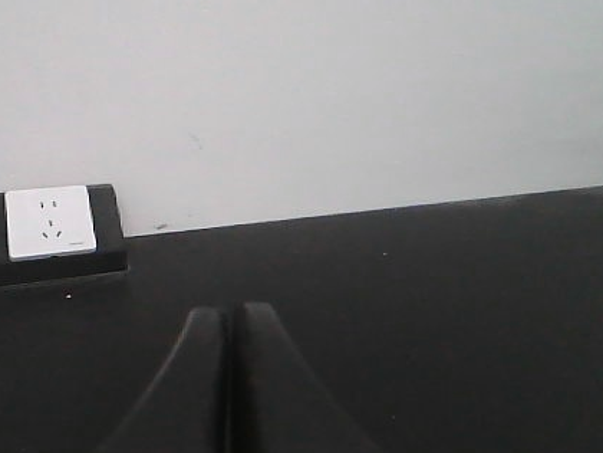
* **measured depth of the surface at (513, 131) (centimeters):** 98
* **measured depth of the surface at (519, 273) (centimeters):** 78
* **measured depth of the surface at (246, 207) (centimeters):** 87
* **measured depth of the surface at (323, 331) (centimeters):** 65
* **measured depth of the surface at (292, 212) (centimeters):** 89
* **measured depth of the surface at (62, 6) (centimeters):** 69
